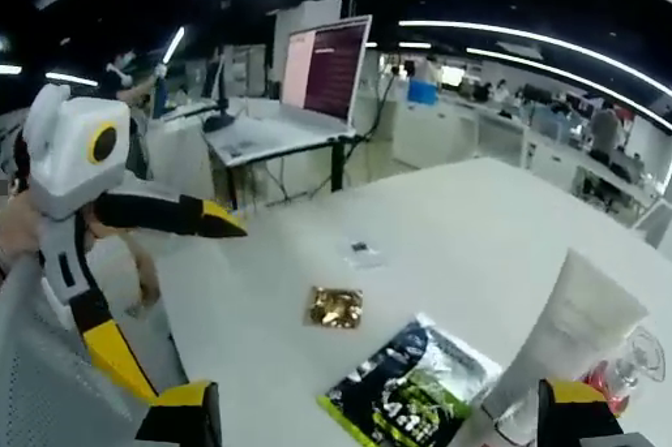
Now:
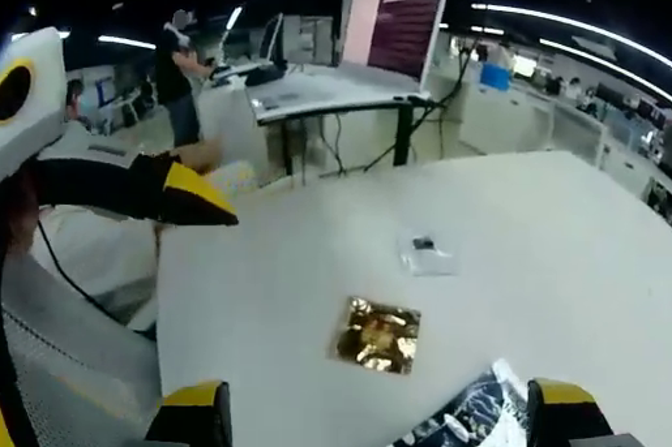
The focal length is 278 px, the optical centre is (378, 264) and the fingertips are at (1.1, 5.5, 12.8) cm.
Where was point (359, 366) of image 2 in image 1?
[323, 327]
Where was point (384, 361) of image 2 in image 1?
[340, 322]
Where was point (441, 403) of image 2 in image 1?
[384, 342]
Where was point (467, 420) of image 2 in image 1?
[404, 351]
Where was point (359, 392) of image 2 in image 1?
[326, 343]
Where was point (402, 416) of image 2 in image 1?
[358, 353]
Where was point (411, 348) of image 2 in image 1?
[358, 312]
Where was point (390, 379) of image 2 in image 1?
[346, 332]
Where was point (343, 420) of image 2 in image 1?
[319, 360]
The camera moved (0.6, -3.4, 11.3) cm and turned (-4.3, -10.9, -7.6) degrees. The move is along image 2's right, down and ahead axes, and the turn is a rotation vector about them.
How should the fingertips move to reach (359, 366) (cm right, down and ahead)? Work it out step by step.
In image 1: (323, 327)
Lens distortion: small
With the camera's turn undone = (323, 327) rotated by (4.3, 10.9, 7.6) degrees = (371, 300)
Parallax in y = 300 - 366 = -66 px
Pixels from centre = 300 - 264 = 36 px
Depth = (focal length * move down - pixels from centre * move ahead) / parallax = (278 * (-3.4) - 36 * 11.3) / (-66) = (-945.2 - 406.8) / (-66) = -1352 / (-66) = 20.5 cm
Right of the camera ~ -1.5 cm
Down from the camera ~ 8.0 cm
From the fingertips = (right, down, depth) - fingertips = (-1.5, 8.0, 20.5) - (1.1, 5.5, 12.8) = (-2.6, 2.5, 7.7) cm
Would the fingertips close on that exact spot? no
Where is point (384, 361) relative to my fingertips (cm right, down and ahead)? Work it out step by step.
In image 1: (340, 322)
Lens distortion: small
With the camera's turn undone = (340, 322) rotated by (4.3, 10.9, 7.6) degrees = (387, 298)
Parallax in y = 298 - 361 = -63 px
Pixels from centre = 298 - 264 = 34 px
Depth = (focal length * move down - pixels from centre * move ahead) / parallax = (278 * (-3.4) - 34 * 11.3) / (-63) = (-945.2 - 384.2) / (-63) = -1329.4 / (-63) = 21.1 cm
Right of the camera ~ 0.4 cm
Down from the camera ~ 7.8 cm
From the fingertips = (right, down, depth) - fingertips = (0.4, 7.8, 21.1) - (1.1, 5.5, 12.8) = (-0.7, 2.3, 8.3) cm
Would the fingertips close on that exact spot? no
